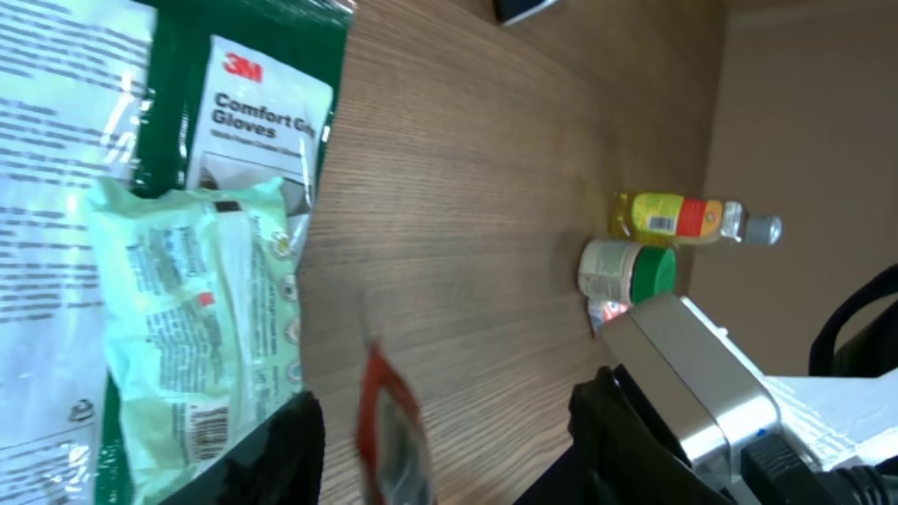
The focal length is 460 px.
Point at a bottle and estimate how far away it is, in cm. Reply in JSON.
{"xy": [662, 219], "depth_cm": 49.9}
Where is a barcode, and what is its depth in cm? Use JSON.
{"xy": [206, 420], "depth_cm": 17.7}
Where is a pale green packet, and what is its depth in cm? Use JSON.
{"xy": [191, 247], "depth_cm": 16.4}
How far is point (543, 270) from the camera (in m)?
0.437
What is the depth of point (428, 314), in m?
0.322
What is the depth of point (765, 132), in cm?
78.4
